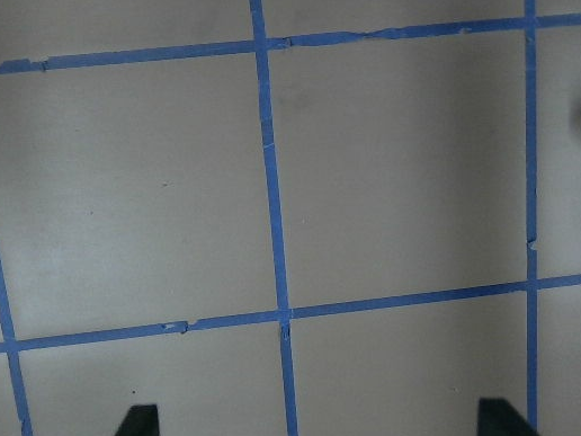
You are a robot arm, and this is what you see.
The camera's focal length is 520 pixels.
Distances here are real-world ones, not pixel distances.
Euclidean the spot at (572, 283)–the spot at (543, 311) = 39 millimetres
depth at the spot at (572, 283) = 510 millimetres
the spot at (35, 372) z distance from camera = 468 millimetres
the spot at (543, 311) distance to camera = 512 millimetres
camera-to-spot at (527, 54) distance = 469 millimetres
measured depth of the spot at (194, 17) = 435 millimetres
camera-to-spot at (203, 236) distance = 465 millimetres
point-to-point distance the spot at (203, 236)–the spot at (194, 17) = 186 millimetres
